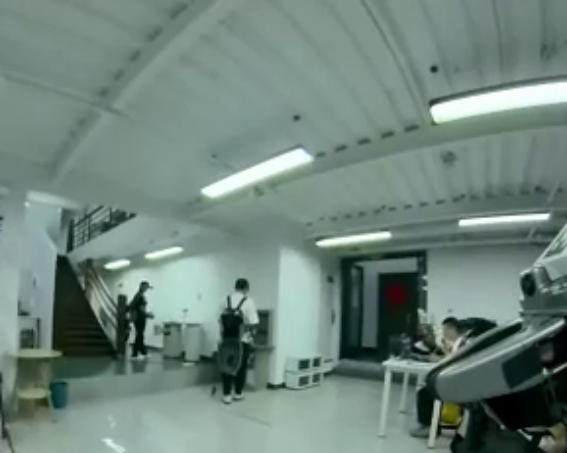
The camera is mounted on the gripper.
- How far away from the viewer does the spot at pixel (114, 426) sit?
- 2.01 m
- How far away from the viewer does the spot at pixel (61, 216) sit?
- 4.91 m
- How far away from the viewer does the spot at pixel (444, 163) sit?
- 3.55 m
- How far away from the viewer does the spot at pixel (71, 450) sit?
- 1.40 m
- How far away from the viewer does the spot at pixel (309, 130) sit?
- 3.02 m
